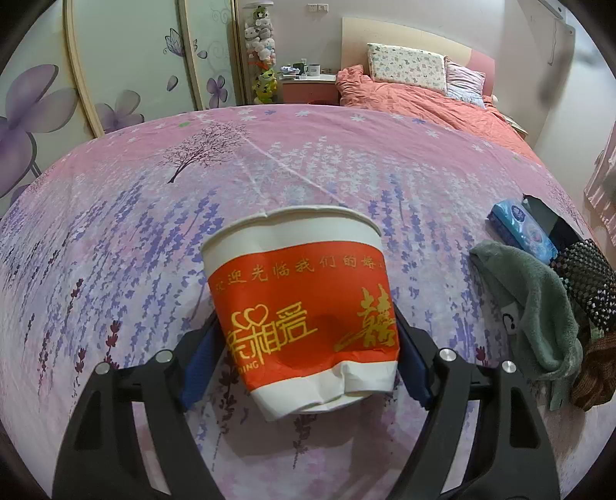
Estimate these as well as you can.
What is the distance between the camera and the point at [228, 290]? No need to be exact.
About 83 mm.
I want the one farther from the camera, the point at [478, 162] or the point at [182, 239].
The point at [478, 162].
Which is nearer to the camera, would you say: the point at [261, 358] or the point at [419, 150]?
The point at [261, 358].
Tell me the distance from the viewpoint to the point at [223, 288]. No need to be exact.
About 84 mm.
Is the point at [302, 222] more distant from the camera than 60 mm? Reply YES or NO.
YES.
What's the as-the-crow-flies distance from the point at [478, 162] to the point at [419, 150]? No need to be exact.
About 96 mm.
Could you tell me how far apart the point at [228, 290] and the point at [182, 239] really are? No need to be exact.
About 99 mm.
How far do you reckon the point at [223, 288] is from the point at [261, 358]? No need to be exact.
About 30 mm.
